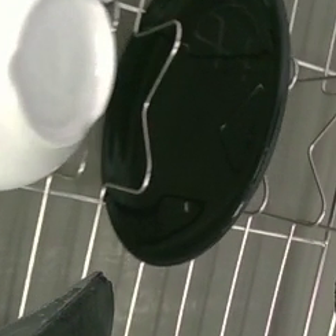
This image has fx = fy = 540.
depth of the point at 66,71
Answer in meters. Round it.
0.20 meters
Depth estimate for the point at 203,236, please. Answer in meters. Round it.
0.22 meters
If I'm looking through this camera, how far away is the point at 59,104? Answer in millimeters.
197 millimeters
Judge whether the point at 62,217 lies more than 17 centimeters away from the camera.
yes
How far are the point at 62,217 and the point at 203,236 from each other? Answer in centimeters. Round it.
13 centimeters
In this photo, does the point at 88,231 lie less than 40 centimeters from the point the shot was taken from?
yes
